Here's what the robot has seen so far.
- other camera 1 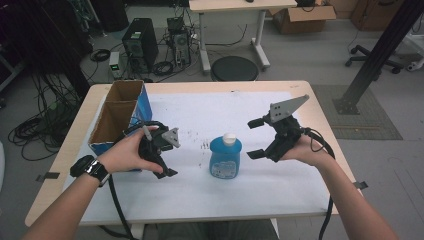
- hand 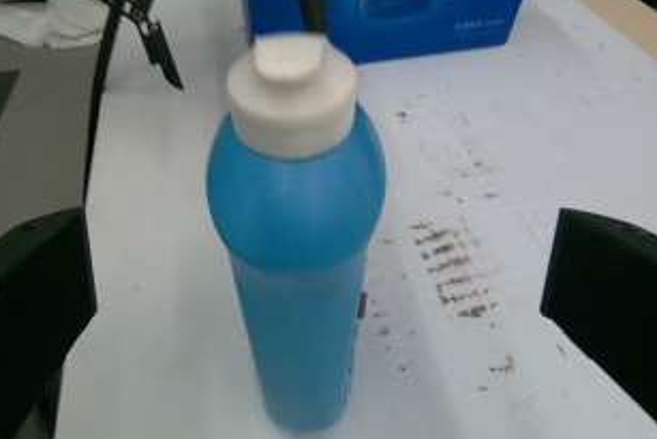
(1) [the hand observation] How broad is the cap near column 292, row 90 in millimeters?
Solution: Approx. 29 millimetres
